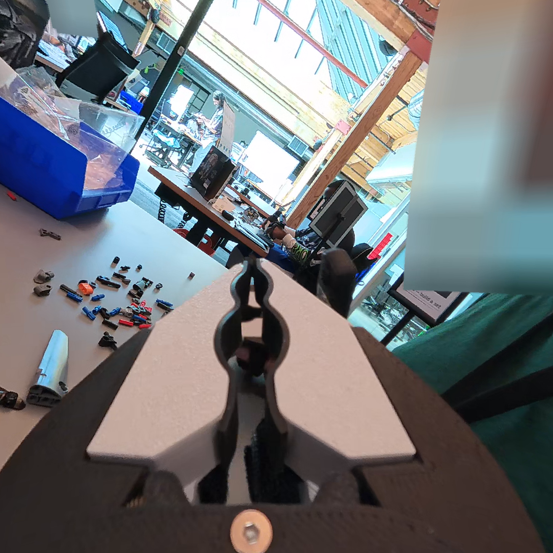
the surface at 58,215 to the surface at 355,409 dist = 0.513 m.
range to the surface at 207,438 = 0.065 m.
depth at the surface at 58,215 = 0.456 m.
